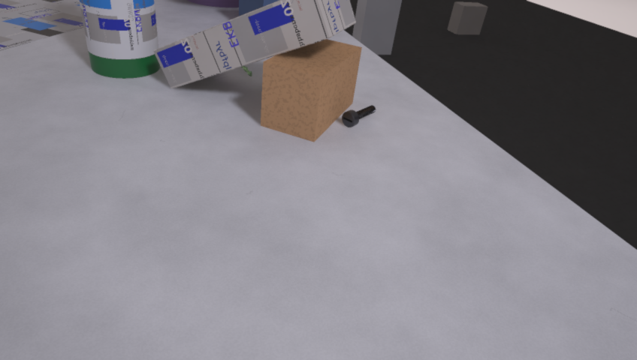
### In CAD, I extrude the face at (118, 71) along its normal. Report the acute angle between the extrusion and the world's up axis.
approximately 90°

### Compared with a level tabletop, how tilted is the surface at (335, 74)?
approximately 90°

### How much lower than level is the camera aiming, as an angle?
approximately 33°

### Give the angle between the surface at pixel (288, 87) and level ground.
approximately 90°

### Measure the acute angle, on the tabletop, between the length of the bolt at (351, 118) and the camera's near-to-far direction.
approximately 37°

